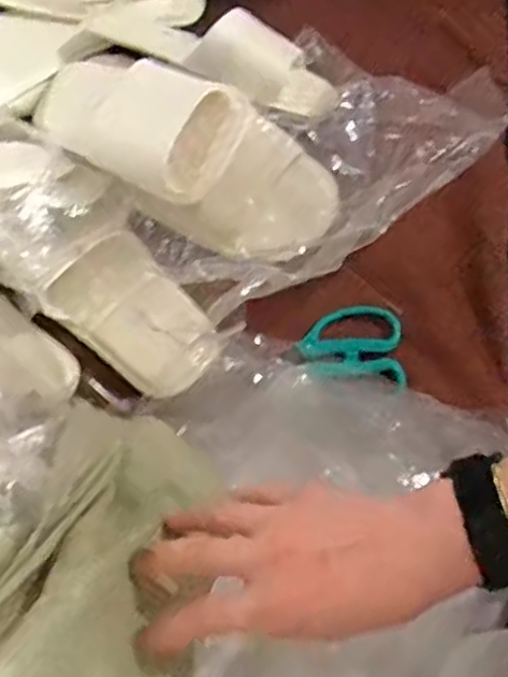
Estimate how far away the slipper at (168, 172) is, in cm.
58.7
